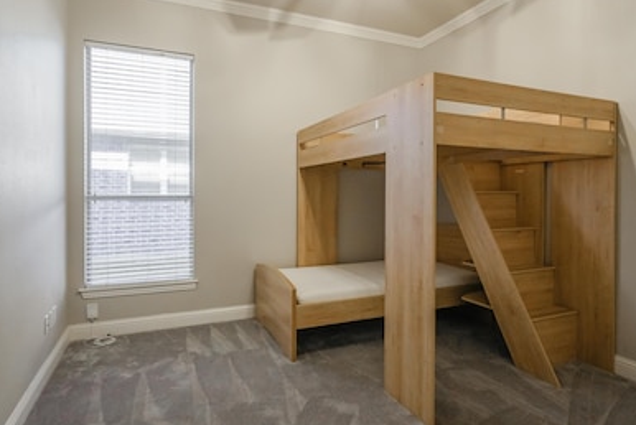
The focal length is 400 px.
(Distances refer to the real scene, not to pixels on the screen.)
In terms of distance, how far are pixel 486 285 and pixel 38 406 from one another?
2.55 metres

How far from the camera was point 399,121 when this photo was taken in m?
2.04

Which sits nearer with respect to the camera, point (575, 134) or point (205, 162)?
point (575, 134)

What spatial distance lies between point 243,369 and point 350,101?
8.44ft

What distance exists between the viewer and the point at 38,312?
2237mm

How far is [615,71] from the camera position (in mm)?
2335

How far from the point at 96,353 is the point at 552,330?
2.99 metres

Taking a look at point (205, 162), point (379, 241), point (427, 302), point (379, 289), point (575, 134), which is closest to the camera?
point (427, 302)

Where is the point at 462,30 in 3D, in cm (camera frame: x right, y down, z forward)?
(131, -164, 352)

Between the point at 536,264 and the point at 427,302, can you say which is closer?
the point at 427,302

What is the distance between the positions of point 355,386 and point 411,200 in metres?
1.11

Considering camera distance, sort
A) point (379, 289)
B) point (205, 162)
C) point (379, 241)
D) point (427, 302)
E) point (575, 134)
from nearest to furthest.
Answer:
point (427, 302), point (575, 134), point (379, 289), point (205, 162), point (379, 241)

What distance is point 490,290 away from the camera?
242 centimetres

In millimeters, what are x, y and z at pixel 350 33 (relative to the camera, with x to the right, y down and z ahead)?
(321, -1698, 3765)

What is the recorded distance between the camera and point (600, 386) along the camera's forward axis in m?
2.18

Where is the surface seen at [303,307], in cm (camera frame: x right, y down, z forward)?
(-8, 62, 257)

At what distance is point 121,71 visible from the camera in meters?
3.10

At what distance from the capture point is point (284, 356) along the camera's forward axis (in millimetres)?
2644

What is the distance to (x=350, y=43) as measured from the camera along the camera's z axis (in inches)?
149

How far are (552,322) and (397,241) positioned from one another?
48.8 inches

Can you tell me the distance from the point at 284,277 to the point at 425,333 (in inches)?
46.5

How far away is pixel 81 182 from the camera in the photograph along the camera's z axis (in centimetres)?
298

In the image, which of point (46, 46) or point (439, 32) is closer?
point (46, 46)
